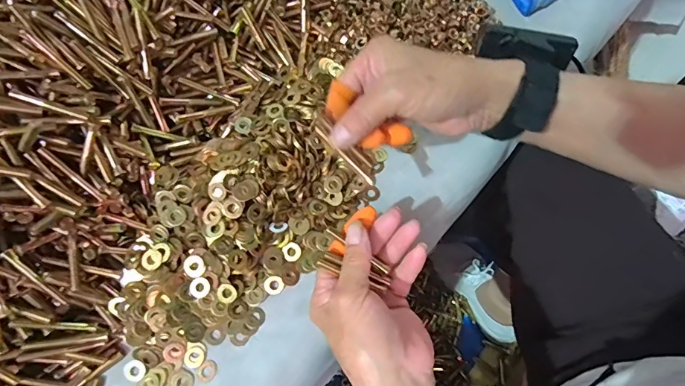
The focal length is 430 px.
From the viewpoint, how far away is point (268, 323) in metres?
0.369

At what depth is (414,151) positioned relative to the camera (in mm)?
422

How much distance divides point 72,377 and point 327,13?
1.350 ft

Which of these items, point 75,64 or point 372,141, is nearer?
point 372,141

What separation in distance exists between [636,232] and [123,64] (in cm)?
52.6

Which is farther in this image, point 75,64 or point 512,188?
point 512,188

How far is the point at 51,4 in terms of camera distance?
1.189 feet

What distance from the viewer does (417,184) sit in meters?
0.405

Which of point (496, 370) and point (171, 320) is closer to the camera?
point (171, 320)

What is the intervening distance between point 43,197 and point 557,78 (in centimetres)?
37.6

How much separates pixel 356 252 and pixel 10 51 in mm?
302

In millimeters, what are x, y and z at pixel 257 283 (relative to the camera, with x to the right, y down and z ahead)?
(-75, 80, 380)

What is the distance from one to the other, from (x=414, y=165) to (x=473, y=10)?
19.4cm

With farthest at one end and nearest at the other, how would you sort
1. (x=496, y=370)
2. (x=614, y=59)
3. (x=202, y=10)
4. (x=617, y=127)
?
(x=496, y=370) → (x=614, y=59) → (x=202, y=10) → (x=617, y=127)

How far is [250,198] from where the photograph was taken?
1.221 feet

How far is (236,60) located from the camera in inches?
17.11

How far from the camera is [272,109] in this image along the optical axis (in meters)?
0.404

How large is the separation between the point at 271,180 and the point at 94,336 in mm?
191

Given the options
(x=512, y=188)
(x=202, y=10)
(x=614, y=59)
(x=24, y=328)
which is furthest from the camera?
(x=614, y=59)

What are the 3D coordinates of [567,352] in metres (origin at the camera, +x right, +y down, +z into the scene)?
(0.245, 0.173, 0.457)

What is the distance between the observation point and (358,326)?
0.271 m

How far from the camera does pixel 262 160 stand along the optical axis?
381 mm

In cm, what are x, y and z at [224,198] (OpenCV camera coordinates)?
(-10.1, 0.5, 37.0)
